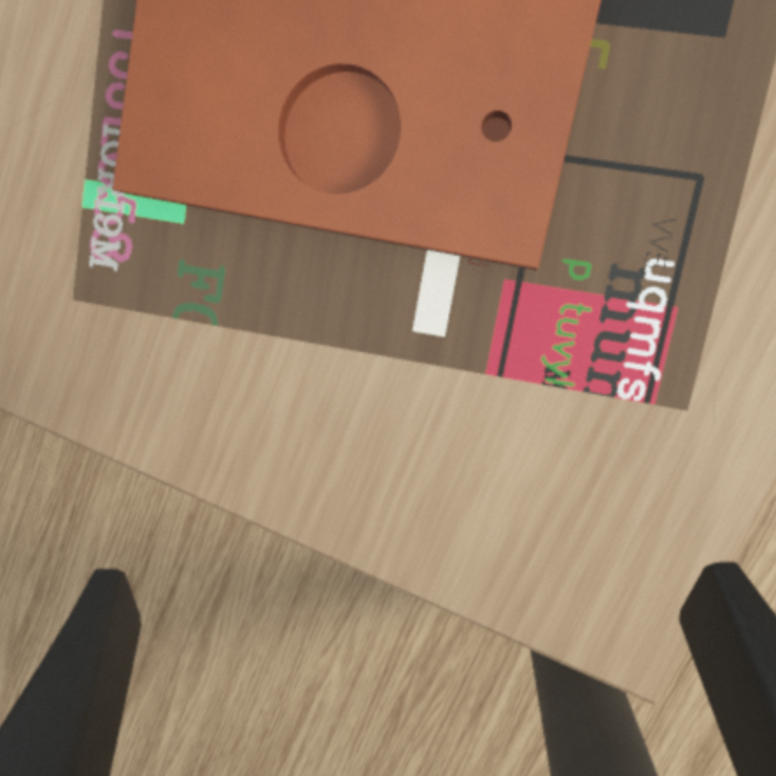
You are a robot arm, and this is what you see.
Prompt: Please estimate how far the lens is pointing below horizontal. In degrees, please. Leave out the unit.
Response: 81

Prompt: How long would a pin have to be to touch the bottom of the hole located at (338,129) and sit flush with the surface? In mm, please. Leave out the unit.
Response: 10

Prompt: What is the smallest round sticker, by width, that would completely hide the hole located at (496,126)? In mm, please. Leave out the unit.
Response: 11

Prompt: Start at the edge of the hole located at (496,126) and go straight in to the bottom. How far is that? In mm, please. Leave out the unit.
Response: 11

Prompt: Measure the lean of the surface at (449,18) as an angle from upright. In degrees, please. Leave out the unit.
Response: 90

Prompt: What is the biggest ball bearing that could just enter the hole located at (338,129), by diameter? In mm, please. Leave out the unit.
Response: 47

